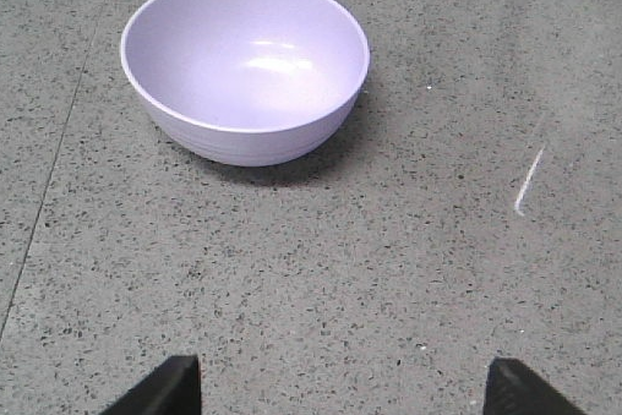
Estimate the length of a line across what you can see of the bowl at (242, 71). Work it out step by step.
Real span ~ 12.7 cm
Opposite edges: (124, 71), (367, 71)
Apparent span = 367 - 124 = 243 px
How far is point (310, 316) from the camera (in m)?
0.309
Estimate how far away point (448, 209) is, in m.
0.359
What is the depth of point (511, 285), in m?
0.331
